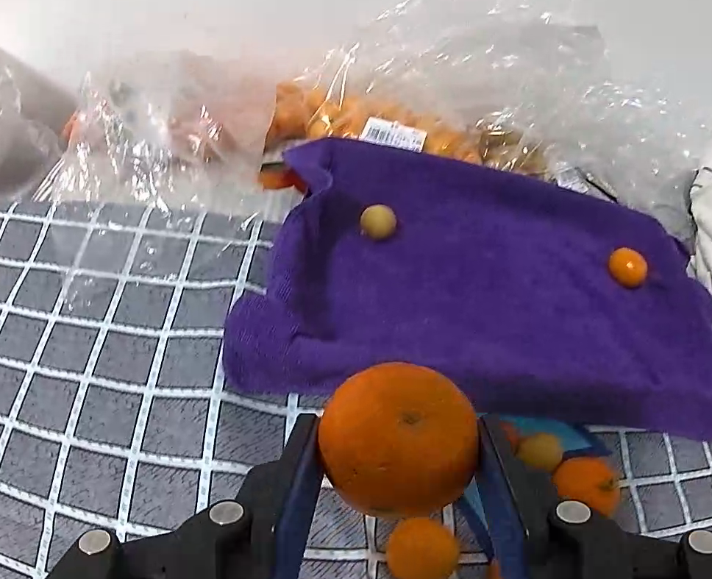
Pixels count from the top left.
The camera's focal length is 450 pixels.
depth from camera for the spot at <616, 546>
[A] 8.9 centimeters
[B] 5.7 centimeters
B

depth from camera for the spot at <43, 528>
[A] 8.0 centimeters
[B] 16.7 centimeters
B

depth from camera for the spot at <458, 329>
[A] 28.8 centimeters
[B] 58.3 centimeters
A

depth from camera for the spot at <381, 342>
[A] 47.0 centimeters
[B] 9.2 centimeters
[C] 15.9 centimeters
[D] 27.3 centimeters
D

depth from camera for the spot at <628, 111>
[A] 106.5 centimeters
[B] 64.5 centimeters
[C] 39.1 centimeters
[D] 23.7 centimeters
C

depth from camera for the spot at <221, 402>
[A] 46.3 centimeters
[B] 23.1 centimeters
B

